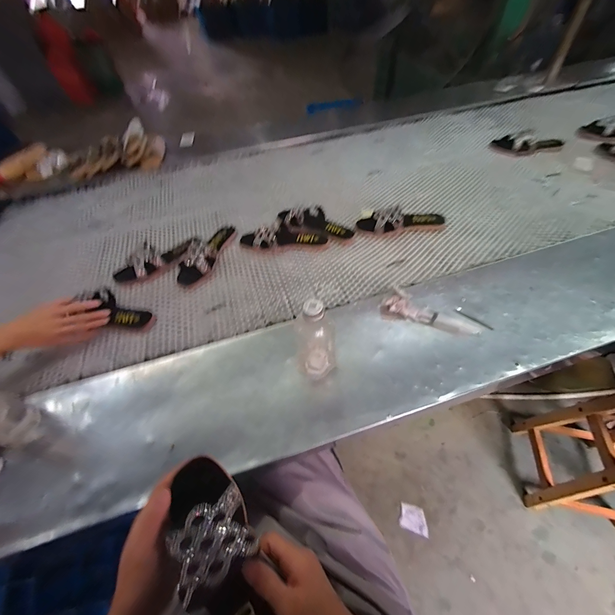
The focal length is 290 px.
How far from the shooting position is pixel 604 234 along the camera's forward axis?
67.5 centimetres

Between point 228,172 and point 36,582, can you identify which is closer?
point 36,582

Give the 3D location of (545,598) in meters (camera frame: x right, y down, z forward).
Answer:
(0.732, 0.893, 0.890)

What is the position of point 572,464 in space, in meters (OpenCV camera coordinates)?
(1.001, 0.592, 1.093)

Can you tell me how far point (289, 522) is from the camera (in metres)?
0.46

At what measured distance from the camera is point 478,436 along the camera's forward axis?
45.49 inches

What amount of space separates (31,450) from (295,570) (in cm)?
48.7

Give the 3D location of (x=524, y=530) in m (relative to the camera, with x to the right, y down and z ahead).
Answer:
(0.697, 0.716, 0.931)

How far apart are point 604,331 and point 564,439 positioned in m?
0.86

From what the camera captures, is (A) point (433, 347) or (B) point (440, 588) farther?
(B) point (440, 588)

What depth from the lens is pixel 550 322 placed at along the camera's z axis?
0.58 m

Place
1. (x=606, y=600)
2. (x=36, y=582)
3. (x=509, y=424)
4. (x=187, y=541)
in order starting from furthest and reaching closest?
(x=509, y=424)
(x=606, y=600)
(x=36, y=582)
(x=187, y=541)

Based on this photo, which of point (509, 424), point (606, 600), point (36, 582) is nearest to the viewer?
point (36, 582)

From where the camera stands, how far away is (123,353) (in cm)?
62.6

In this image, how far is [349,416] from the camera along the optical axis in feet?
1.60

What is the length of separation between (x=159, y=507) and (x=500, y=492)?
122.3 centimetres

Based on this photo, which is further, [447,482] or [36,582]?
[447,482]

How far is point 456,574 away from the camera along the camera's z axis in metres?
0.92

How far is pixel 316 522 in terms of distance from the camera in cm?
45.5

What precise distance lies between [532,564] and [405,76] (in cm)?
208.0

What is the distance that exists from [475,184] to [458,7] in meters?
0.98

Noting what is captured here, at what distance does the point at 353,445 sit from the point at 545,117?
152.5cm

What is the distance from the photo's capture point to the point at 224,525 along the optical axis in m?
0.32
